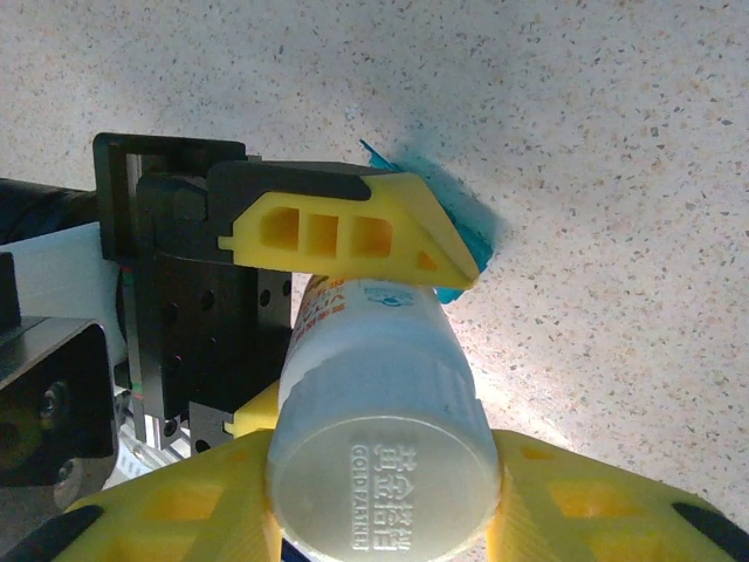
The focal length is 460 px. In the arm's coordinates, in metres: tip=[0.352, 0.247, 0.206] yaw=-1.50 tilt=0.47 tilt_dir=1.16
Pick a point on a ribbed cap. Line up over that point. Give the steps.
Ribbed cap: at (380, 474)
Where the gripper would land: (383, 455)
Gap right in the image ≈ 0.007 m
Gap up in the image ≈ 0.009 m, after correcting for the viewing angle (in raw pixels, the point is below the landing spot)
Image right, in the arm's axes = (cos(yaw), sin(yaw)) = (cos(-1.50), sin(-1.50)) = (0.071, -0.997)
Image up, in the arm's axes = (-sin(yaw), cos(yaw)) = (0.997, 0.071)
Move = gap right × image right + gap up × image up = 0.007 × (0.071, -0.997) + 0.009 × (0.997, 0.071) = (0.009, -0.006) m
Target = tip + move = (0.352, 0.247) + (0.009, -0.006) = (0.361, 0.241) m
Length of the move = √(0.009² + (-0.006)²) = 0.011 m
Lined up before moving (within 0.02 m)? 0.011 < 0.02, so yes
